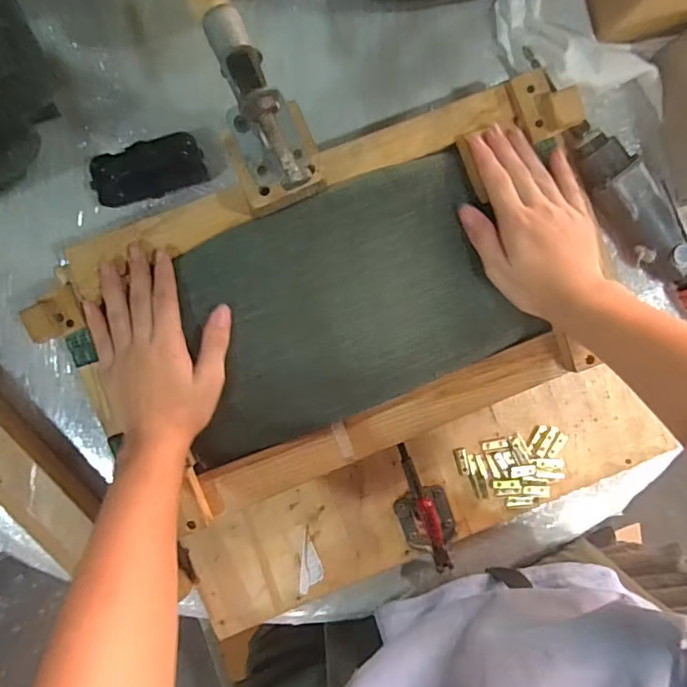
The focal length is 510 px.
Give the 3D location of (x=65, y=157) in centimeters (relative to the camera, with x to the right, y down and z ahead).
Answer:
(-27.9, -18.6, 51.3)

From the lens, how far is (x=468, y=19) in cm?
53.2

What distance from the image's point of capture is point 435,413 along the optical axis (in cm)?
50.5

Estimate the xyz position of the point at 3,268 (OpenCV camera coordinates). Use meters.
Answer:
(-0.351, -0.078, 0.528)

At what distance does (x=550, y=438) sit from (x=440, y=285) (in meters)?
0.217

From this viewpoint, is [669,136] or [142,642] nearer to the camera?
[142,642]

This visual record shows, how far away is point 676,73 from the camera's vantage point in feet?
1.679

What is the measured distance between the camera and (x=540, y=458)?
548 millimetres

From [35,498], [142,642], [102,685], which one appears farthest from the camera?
[35,498]

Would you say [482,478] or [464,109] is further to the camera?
[482,478]

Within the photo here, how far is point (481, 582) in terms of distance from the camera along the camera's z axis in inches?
20.52

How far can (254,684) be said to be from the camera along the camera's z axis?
3.377 ft

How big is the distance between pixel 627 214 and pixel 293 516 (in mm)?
465

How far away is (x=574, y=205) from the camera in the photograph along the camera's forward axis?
1.532 ft

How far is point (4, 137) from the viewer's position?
425 millimetres

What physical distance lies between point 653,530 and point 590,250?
1093 millimetres

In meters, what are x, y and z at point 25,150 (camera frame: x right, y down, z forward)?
(-0.285, -0.173, 0.459)

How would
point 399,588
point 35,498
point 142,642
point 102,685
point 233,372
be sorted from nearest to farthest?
point 102,685, point 142,642, point 233,372, point 35,498, point 399,588

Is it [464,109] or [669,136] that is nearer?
[464,109]

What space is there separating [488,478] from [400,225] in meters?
0.284

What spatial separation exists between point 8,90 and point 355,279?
12.58 inches

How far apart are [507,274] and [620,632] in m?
0.276

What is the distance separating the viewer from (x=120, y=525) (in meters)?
0.370
